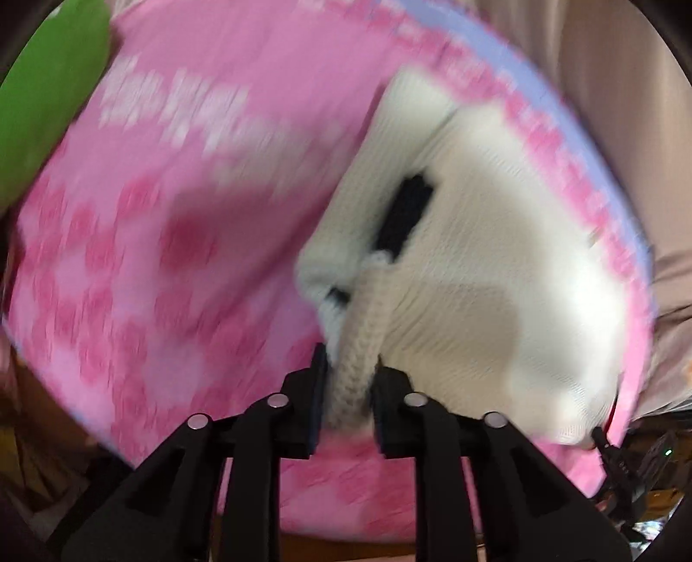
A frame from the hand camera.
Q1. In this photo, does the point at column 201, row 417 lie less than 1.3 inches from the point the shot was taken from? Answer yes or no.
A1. no

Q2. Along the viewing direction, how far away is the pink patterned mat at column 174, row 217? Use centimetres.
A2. It's 13.5 centimetres away.

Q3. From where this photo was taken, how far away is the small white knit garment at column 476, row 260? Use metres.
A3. 0.184 metres or so.

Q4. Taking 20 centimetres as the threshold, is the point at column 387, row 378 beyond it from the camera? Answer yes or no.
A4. no

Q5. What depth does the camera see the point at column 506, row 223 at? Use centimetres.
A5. It's 20.1 centimetres away.

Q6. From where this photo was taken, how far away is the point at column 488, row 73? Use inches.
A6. That's 9.9 inches.

